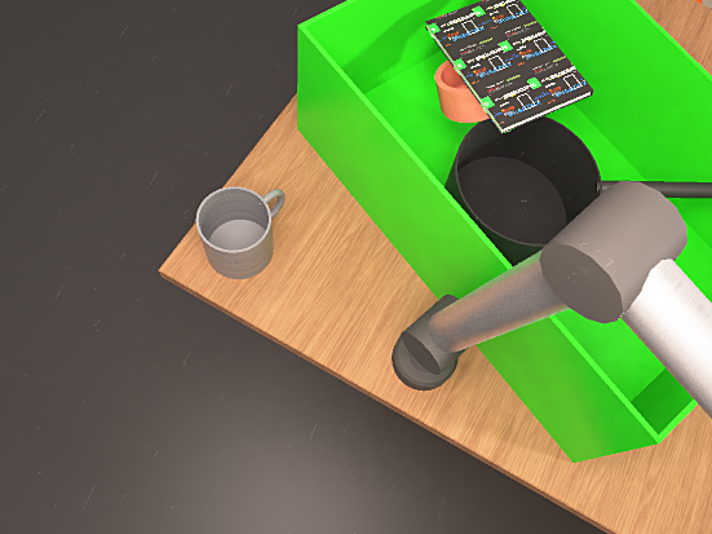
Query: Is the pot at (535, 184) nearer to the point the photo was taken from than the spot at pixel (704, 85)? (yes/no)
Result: no
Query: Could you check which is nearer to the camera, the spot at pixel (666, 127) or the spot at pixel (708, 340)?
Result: It looks like the spot at pixel (708, 340) is nearer.
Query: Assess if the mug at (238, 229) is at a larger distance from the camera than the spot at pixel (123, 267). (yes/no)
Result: no
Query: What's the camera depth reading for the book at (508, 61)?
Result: Looks like 0.835 m.
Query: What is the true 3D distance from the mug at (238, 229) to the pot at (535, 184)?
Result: roughly 0.437 m
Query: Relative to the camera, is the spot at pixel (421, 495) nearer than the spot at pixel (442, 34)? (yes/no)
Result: no
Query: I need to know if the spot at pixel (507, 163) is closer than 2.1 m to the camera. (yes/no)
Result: yes
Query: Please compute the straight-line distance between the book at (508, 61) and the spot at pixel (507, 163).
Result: Somewhere around 0.182 m.
